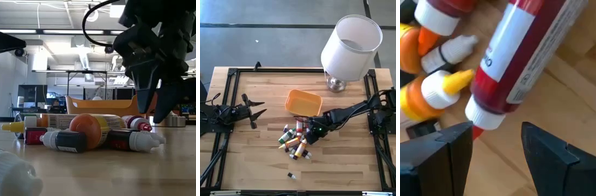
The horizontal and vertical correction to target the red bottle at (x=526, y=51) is 1 cm right and 5 cm up.
